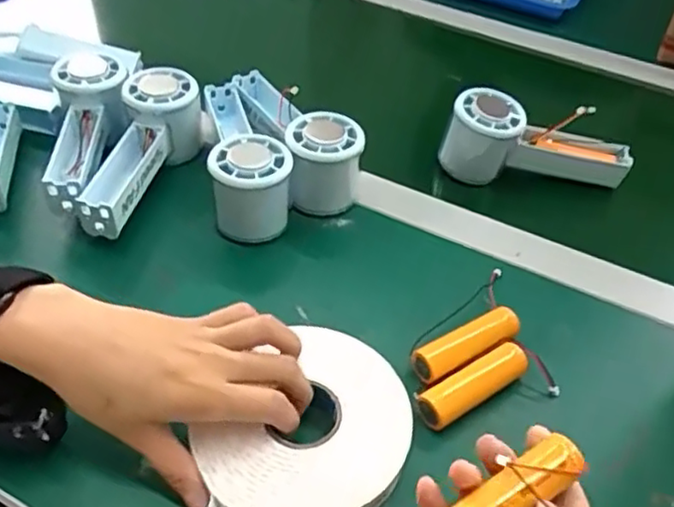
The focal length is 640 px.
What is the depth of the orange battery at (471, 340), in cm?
39.4
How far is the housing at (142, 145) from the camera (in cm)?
48.5
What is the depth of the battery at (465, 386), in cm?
38.0
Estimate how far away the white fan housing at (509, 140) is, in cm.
54.0
